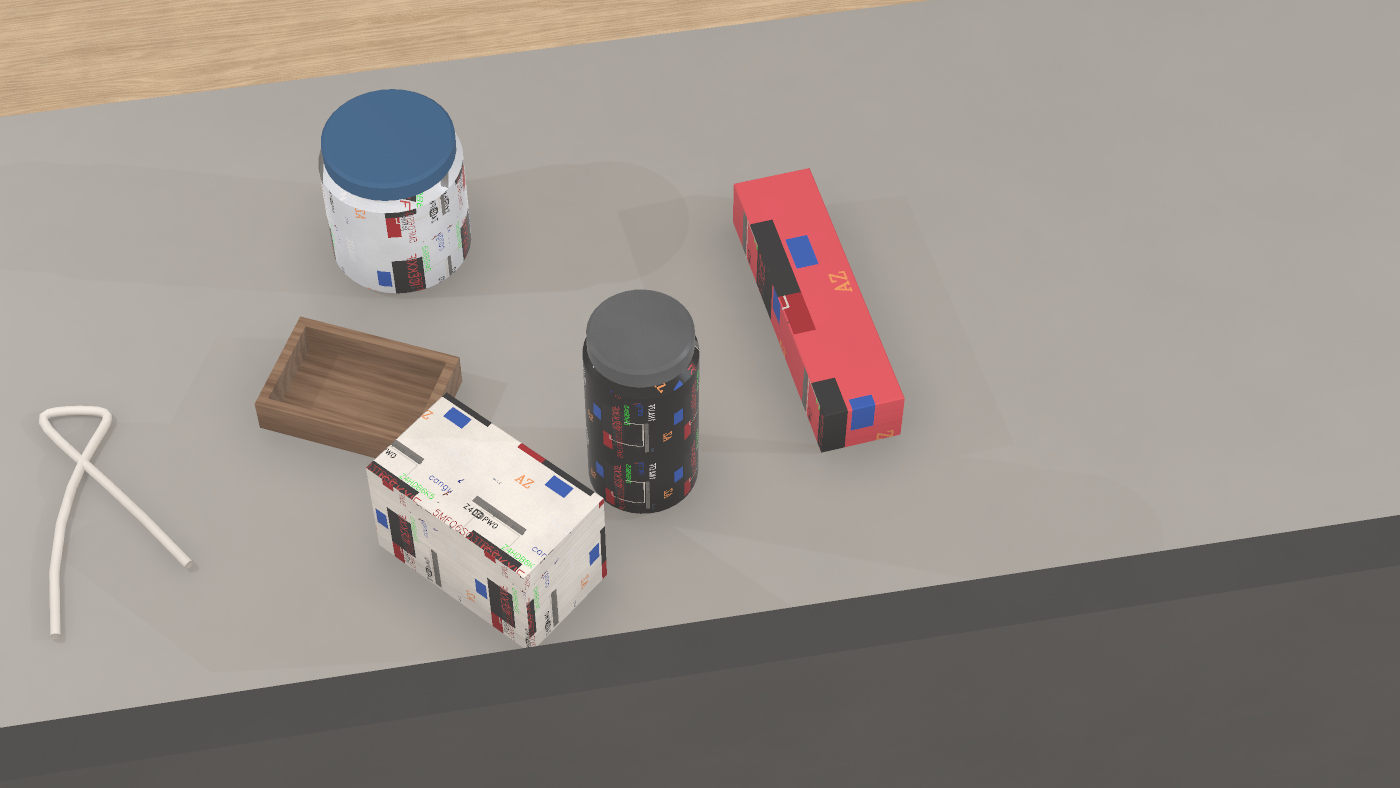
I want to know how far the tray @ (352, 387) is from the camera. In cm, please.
about 150 centimetres
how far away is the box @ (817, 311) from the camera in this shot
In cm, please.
about 150 centimetres
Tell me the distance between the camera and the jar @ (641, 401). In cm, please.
about 136 centimetres
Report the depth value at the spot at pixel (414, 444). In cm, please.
about 138 centimetres
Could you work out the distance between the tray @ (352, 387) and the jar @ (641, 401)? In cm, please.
about 23 centimetres
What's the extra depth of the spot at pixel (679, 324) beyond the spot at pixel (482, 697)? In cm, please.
about 53 centimetres
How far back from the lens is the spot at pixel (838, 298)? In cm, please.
about 150 centimetres
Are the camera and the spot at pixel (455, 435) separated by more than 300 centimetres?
no
